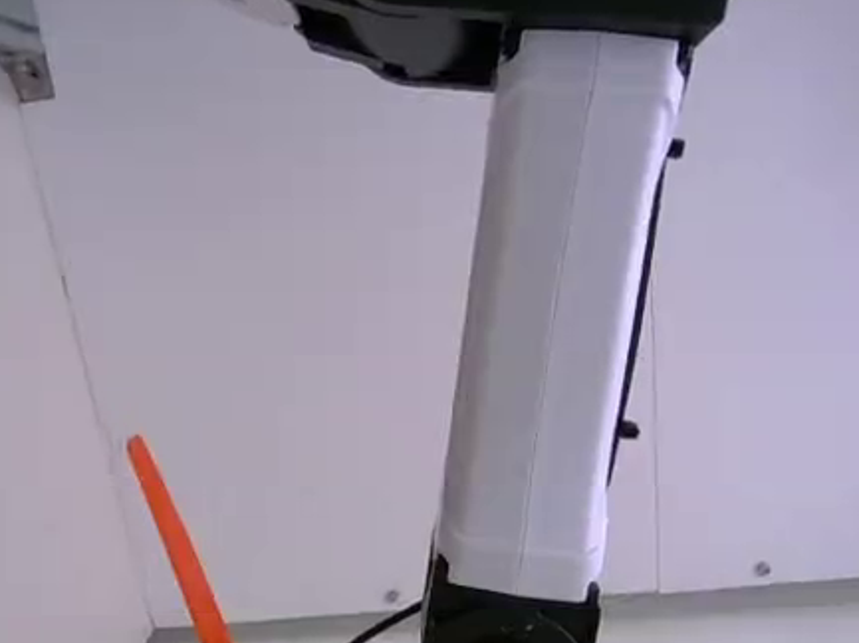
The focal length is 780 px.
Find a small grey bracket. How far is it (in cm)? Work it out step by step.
Location: (28, 70)
Endpoints: (23, 52), (23, 102)
Size in the image = 102 - 52 = 50 px
True size: about 4.5 cm
Depth = focal length * true size / size in the image = 780 * 4.5 / 50 = 70.2 cm
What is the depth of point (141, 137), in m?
0.767
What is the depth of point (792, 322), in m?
0.768
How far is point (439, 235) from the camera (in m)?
0.774
